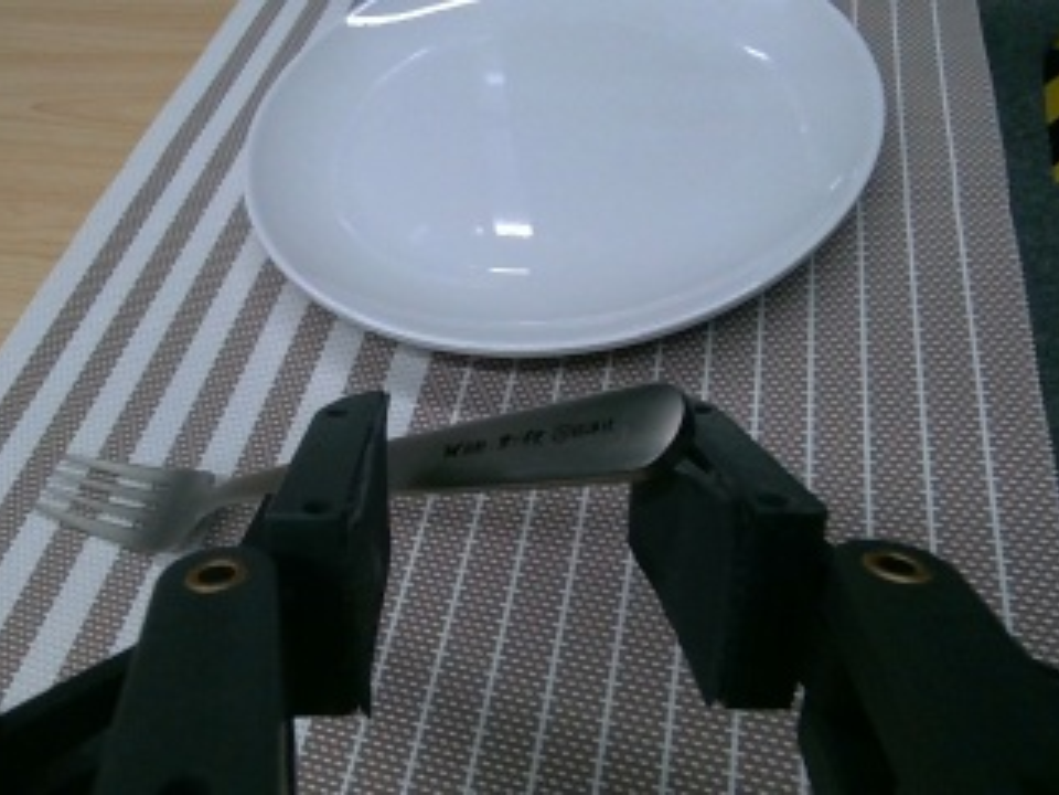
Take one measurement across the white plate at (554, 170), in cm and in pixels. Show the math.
True size ≈ 18.6 cm
Edge pixels: (249, 177), (865, 177)
Size in the image = 865 - 249 = 616 px
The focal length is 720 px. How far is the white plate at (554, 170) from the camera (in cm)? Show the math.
Distance = focal length × true size / size in the image = 720 × 18.6 / 616 = 21.7 cm
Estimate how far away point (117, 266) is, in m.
0.26
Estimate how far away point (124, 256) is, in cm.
25.7
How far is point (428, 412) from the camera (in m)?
0.20
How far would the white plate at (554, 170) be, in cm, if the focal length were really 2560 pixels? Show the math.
Distance = focal length × true size / size in the image = 2560 × 18.6 / 616 = 77.3 cm
